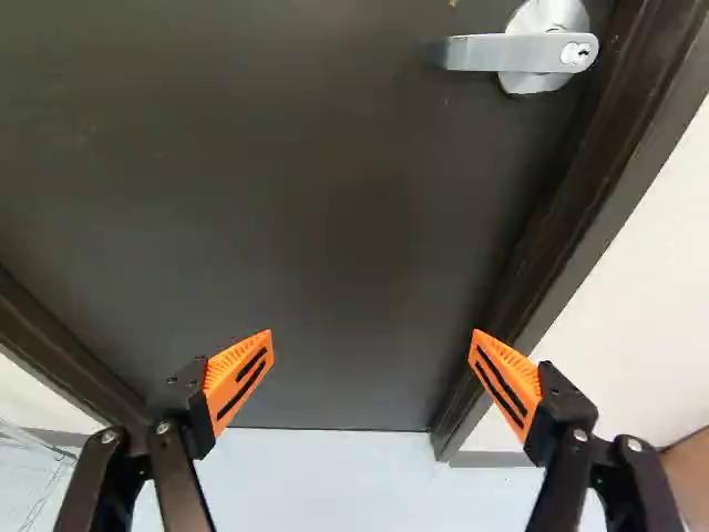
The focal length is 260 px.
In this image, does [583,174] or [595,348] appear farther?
[595,348]

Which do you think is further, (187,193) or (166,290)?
(166,290)

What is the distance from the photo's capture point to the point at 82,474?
0.282 ft

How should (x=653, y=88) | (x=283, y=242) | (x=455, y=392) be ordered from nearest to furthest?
1. (x=653, y=88)
2. (x=283, y=242)
3. (x=455, y=392)

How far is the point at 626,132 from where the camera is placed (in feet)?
0.801

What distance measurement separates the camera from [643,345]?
45.3 centimetres

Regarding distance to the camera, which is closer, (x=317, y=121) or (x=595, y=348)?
(x=317, y=121)

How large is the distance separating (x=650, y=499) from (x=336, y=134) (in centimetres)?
35.6

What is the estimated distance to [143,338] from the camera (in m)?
0.586

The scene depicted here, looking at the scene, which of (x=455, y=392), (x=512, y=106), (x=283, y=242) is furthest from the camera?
(x=455, y=392)

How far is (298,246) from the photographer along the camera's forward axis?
1.363 ft

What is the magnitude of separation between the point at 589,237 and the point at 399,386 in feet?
1.727

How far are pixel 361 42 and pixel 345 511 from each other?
952mm

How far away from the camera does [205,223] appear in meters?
0.394

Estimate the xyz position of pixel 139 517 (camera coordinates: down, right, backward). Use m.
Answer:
(0.628, -0.587, -0.667)

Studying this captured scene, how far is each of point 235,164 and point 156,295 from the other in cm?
32.7

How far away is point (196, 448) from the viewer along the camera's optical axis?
0.367 feet

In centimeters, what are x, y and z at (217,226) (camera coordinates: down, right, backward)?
(-7.6, -21.9, -39.7)

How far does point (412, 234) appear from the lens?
0.395 m

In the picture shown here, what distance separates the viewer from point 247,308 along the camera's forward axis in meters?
0.509

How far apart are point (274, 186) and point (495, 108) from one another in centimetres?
28.2

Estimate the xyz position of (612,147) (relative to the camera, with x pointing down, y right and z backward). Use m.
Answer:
(-0.130, 0.250, -0.259)

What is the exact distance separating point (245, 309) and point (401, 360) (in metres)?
0.352
